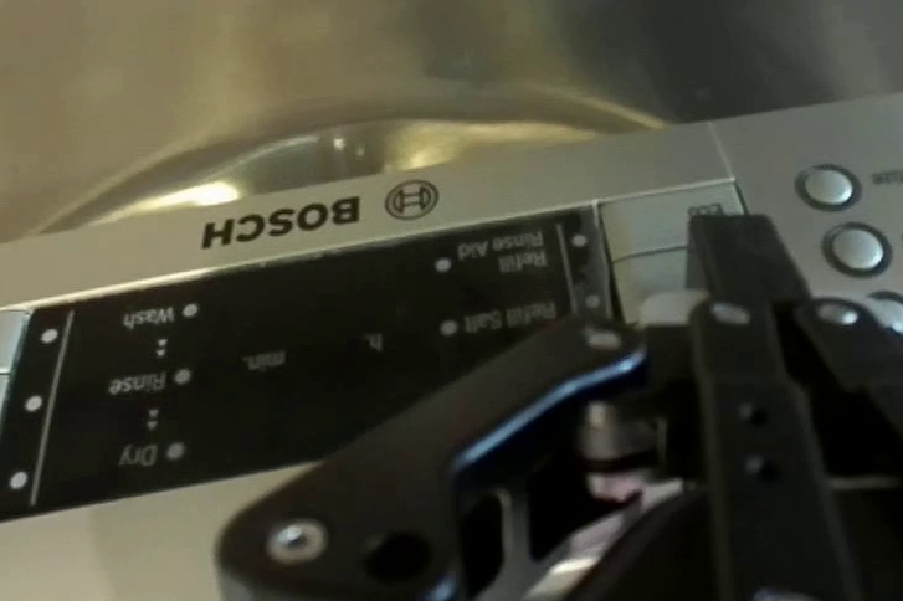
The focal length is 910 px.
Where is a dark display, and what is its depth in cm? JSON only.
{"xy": [226, 371], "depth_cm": 17.6}
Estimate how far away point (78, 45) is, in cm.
30.1
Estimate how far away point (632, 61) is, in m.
0.265
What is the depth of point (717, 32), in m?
0.272
